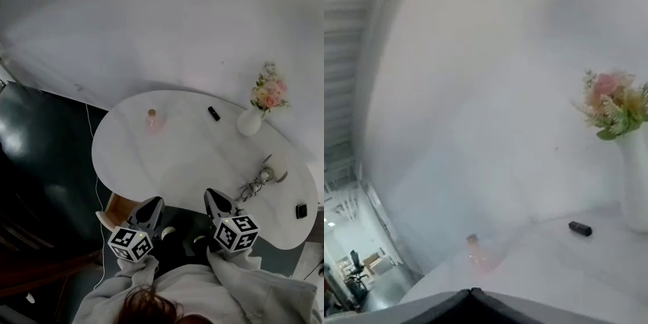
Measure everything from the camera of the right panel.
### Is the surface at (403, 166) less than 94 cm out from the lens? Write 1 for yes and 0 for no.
0

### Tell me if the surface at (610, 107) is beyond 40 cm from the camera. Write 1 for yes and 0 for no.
0

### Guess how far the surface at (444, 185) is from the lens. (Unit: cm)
Around 97.3 cm.

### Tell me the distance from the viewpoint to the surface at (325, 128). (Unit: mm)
Around 1809 mm.

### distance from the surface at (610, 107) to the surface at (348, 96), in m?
Around 2.387 m.

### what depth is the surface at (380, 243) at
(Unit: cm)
Around 337.6 cm.

